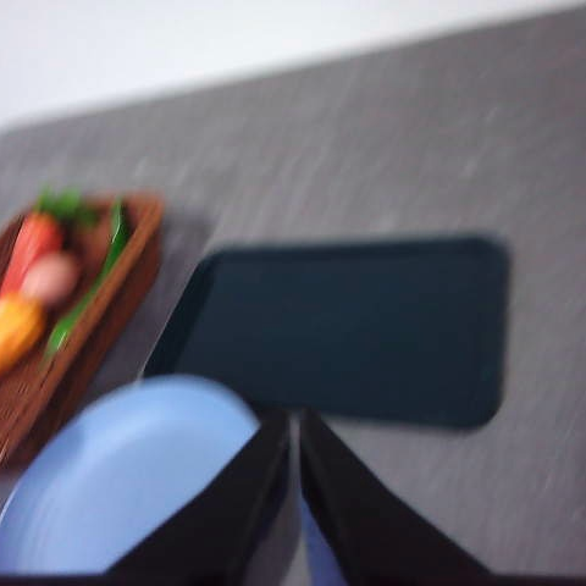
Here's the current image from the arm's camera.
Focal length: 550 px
Question: Imagine wiping the image blank with a sideways stroke beginning at the left border. Does the orange-yellow ribbed corn vanish ahead of the centre point?
Answer: yes

Question: After a quarter turn to the left, which edge would the plate at pixel column 131, row 460 be closer to, the bottom or top?
Answer: bottom

